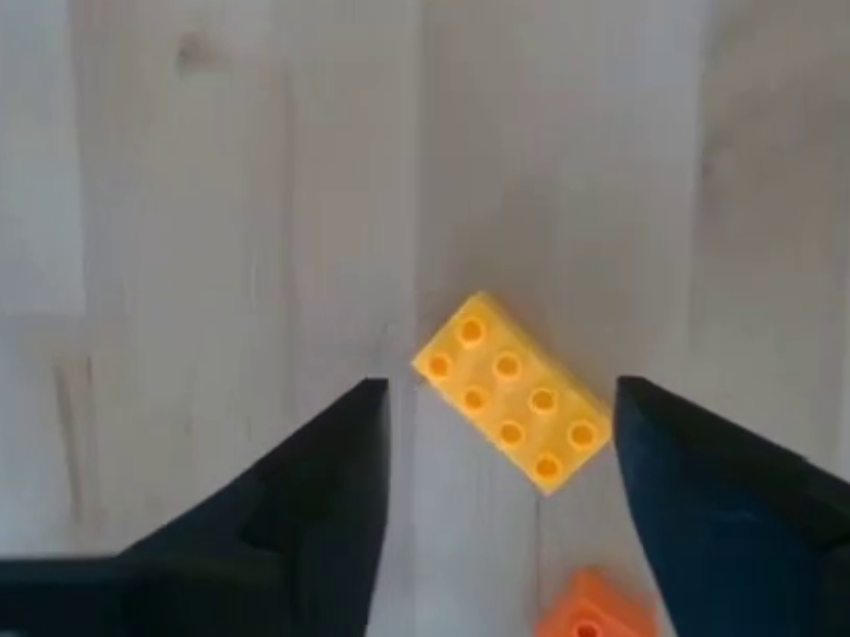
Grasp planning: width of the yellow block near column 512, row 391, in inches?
1.4 in.
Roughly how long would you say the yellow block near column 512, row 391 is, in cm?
6.5 cm.
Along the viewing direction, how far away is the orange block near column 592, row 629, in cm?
23.6 cm.
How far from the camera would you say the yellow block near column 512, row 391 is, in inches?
8.8 in.
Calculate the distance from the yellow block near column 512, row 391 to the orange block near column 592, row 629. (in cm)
9.1 cm.
